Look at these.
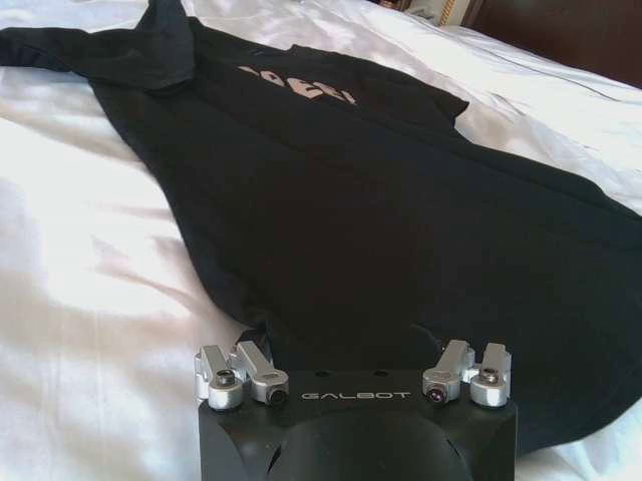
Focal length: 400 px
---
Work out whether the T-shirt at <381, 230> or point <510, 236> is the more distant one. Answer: Point <510, 236>
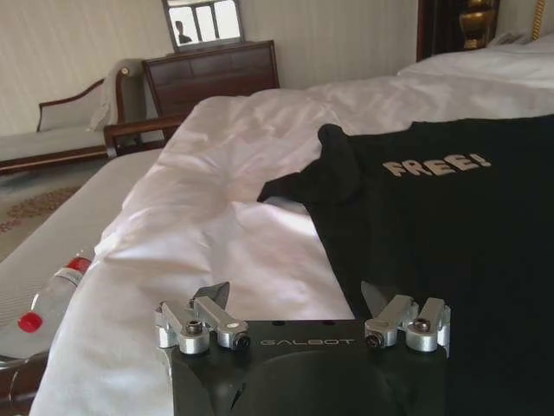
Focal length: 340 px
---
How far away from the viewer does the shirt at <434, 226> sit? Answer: 0.404 m
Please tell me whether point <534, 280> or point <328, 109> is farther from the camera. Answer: Point <328, 109>
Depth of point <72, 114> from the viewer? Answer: 3.327 m
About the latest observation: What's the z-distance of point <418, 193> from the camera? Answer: 0.480 m
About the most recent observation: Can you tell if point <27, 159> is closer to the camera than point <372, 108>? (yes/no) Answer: No
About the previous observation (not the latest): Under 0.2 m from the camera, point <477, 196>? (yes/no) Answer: No
